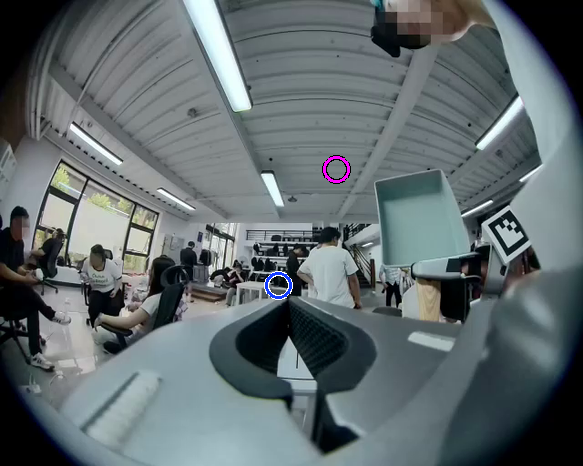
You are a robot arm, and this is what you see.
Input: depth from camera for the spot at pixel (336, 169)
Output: approximately 7.8 ft
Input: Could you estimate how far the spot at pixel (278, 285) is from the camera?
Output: approximately 11.8 ft
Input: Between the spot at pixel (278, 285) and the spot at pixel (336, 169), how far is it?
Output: approximately 10.3 ft
